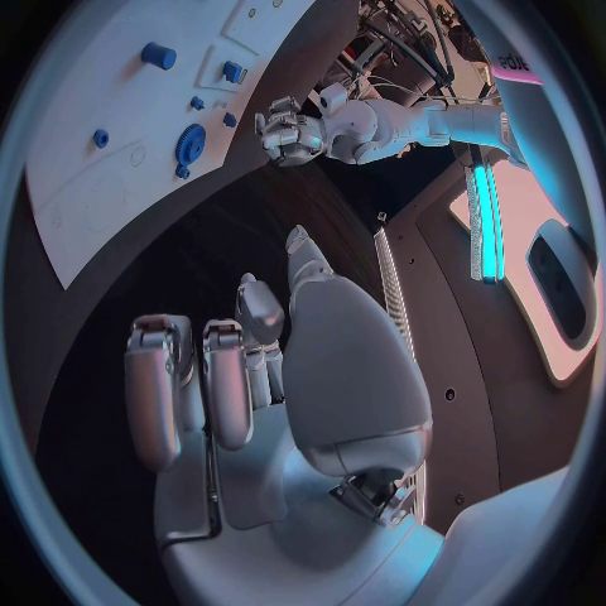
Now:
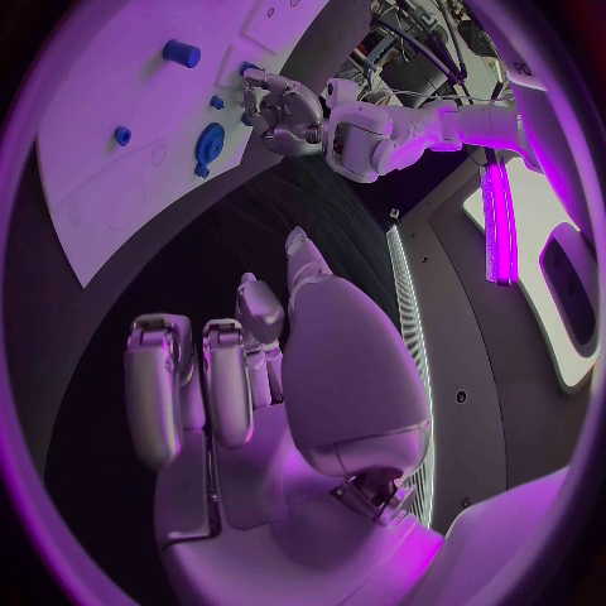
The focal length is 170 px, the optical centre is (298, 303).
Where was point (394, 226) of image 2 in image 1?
[381, 229]
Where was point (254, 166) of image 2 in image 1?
[239, 167]
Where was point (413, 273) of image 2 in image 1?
[400, 274]
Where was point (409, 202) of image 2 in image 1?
[397, 205]
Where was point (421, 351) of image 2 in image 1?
[409, 349]
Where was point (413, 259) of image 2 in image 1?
[400, 261]
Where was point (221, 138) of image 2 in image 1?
[202, 139]
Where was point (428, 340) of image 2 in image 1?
[415, 338]
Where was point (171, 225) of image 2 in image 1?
[152, 227]
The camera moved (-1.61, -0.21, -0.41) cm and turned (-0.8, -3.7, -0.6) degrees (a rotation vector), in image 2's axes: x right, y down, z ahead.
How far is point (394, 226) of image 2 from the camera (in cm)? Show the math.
Match in image 1: (381, 229)
Lens distortion: too large to triangulate
Depth ≈ 252.9 cm
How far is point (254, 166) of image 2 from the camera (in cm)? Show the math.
Match in image 1: (239, 167)
Lens distortion: too large to triangulate
Depth ≈ 48.7 cm
